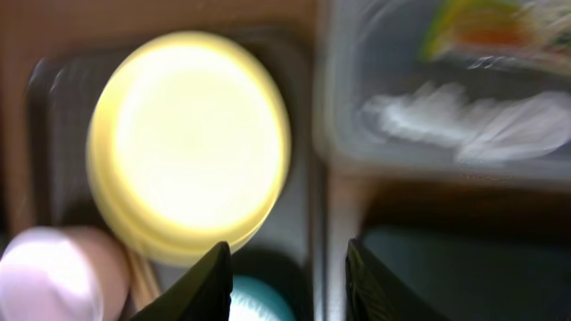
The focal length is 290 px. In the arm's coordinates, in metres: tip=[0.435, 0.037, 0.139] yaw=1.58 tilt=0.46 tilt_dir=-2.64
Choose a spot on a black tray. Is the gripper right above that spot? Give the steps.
Black tray: pixel (280, 258)
Spot straight below the gripper: (324, 198)
Error right in the image ~ -0.038 m
Error up in the image ~ -0.054 m
Image right, in the arm's axes = (cos(yaw), sin(yaw)) = (cos(1.58), sin(1.58)) = (-0.009, 1.000)
Image up, in the arm's axes = (-sin(yaw), cos(yaw)) = (-1.000, -0.009)
Move = error right * image right + error up * image up = -0.038 * (-0.009, 1.000) + (-0.054) * (-1.000, -0.009) = (0.054, -0.038) m
Target = tip + move = (0.435, 0.037) + (0.054, -0.038) = (0.489, -0.001) m
Length of the move = sqrt(0.054**2 + (-0.038)**2) = 0.066 m
Lined up (within 0.02 m)? 0.066 >= 0.02, so no
